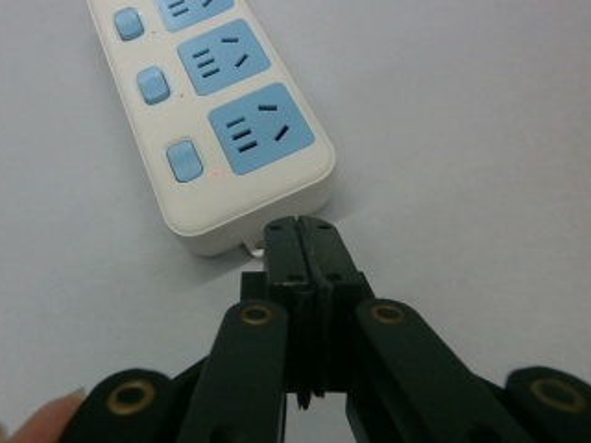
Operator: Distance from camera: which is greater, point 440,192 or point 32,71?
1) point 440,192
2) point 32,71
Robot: 2
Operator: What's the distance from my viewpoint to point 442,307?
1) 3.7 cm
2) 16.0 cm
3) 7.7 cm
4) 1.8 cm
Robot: 2
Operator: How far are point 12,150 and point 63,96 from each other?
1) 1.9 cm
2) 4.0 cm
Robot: 2
